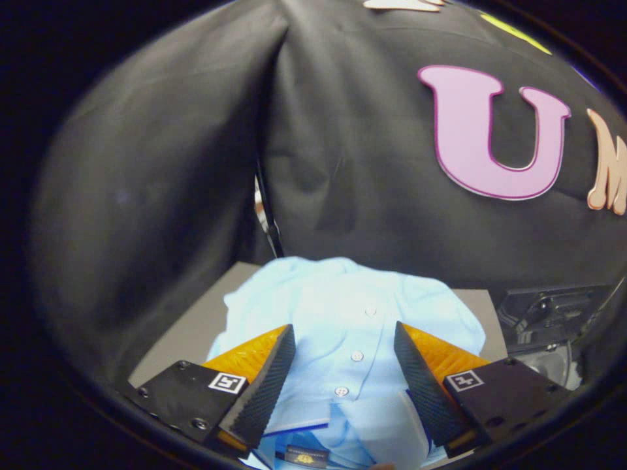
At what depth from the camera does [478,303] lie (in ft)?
0.637

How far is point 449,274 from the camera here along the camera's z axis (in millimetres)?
460

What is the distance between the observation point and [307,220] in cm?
51.8

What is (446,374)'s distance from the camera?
0.197 ft

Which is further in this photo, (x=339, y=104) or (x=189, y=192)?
(x=339, y=104)

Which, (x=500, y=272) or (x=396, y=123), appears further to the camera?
(x=500, y=272)

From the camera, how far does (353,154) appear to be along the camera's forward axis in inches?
15.88

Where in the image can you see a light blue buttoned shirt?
[345,313]

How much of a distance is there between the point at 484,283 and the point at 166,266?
0.708m

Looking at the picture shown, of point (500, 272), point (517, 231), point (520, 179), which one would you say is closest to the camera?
point (520, 179)

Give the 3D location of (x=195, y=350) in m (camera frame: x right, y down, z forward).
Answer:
(-0.145, 0.147, 0.184)

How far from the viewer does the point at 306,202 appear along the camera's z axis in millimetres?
493

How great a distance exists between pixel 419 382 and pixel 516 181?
17.95 inches

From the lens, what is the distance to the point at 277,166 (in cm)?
45.6

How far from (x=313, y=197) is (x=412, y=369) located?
1.444ft

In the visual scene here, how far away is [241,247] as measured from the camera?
0.430 meters

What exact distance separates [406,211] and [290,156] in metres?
0.288

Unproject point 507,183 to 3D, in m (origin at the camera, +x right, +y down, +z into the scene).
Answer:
(0.378, -0.129, 0.282)
